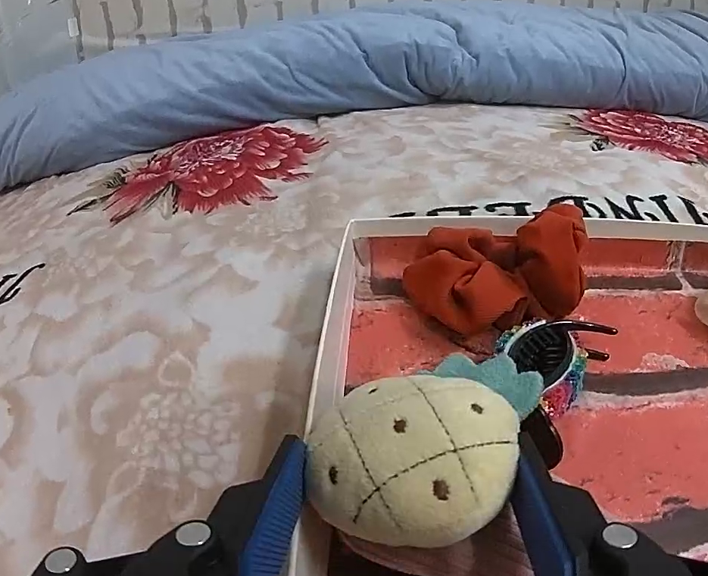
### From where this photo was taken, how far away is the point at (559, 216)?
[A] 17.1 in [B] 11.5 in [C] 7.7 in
[C] 7.7 in

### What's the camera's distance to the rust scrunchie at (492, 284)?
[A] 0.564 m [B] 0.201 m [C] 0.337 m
[B] 0.201 m

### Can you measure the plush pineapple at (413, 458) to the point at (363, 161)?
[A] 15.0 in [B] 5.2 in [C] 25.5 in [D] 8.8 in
[A] 15.0 in

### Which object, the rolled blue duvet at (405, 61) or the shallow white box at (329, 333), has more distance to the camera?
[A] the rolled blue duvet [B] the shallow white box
[A] the rolled blue duvet

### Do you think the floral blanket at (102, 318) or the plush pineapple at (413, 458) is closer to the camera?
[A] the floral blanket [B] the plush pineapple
[B] the plush pineapple

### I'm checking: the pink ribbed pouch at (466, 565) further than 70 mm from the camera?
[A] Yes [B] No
[A] Yes

